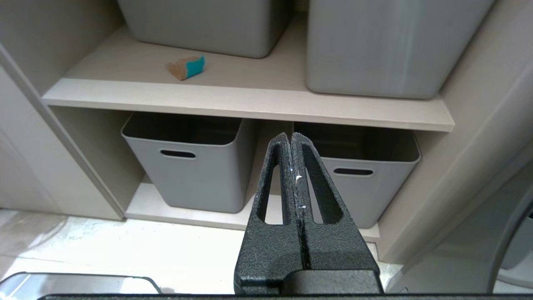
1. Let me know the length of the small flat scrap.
0.075 meters.
